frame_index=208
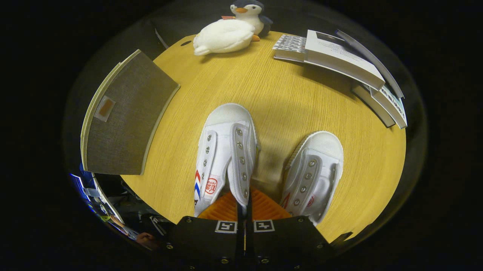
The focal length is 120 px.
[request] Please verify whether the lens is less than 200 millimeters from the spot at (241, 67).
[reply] no
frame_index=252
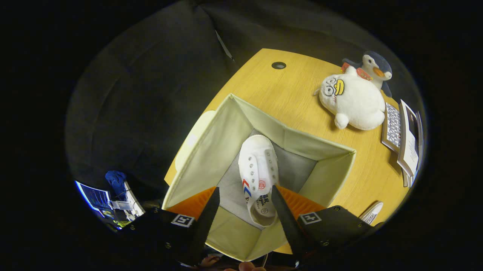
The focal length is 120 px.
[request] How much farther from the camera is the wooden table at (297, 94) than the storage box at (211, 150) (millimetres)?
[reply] 120 millimeters
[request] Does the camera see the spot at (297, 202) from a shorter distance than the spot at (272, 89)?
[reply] yes
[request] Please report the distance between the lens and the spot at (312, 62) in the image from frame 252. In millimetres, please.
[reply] 358 millimeters
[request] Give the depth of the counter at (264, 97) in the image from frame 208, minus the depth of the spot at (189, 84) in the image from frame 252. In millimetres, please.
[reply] -432 millimeters
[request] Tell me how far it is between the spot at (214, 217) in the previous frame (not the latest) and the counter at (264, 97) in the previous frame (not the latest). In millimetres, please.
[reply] 217 millimeters
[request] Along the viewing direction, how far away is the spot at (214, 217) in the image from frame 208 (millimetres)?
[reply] 76 millimeters
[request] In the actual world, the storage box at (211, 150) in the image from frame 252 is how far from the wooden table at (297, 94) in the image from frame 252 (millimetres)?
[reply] 306 millimeters
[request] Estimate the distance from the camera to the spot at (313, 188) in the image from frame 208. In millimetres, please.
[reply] 113 millimeters
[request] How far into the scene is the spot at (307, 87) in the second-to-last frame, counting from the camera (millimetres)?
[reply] 210 millimeters
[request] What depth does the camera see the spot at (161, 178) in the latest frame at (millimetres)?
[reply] 809 millimeters
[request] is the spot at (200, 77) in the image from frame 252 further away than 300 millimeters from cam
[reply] yes
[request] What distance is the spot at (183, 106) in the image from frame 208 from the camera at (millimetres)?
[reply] 228 millimeters
